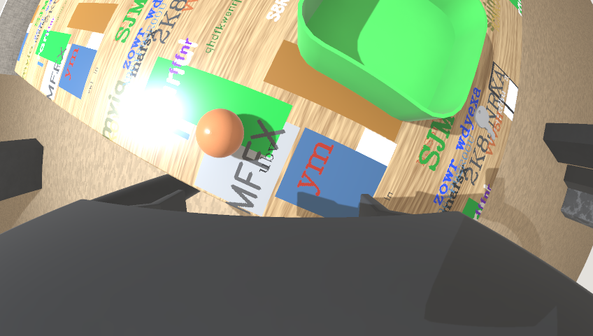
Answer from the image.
- the ball near (219, 133) depth value (mm): 165
- the key near (483, 120) z-depth (mm): 198
- distance from camera to the bin near (397, 50) (mm): 190
- camera-to-spot at (179, 118) distance (mm): 204
- the spot at (505, 179) camera distance (mm): 821
- distance from camera to the spot at (365, 153) (mm): 208
